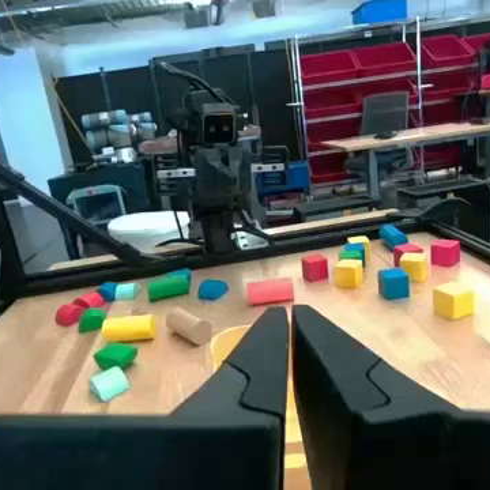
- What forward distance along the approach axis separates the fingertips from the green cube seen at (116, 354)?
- 30.5 cm
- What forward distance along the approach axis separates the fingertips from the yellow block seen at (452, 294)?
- 32.8 cm
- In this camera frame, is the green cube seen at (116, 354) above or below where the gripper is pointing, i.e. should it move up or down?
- down
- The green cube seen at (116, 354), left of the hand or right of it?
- left
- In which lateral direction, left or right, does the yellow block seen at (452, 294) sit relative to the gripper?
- right
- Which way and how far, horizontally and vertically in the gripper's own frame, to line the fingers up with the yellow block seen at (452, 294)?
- 21.1 cm right / 15.9 cm down
